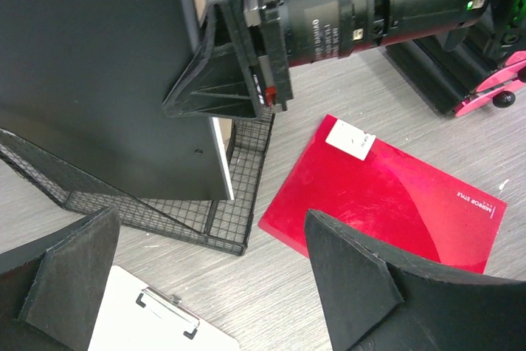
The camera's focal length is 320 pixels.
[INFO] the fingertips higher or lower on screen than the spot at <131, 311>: higher
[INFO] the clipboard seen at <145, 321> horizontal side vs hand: left
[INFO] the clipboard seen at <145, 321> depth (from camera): 437 millimetres
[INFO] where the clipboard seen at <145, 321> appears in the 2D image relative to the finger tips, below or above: below
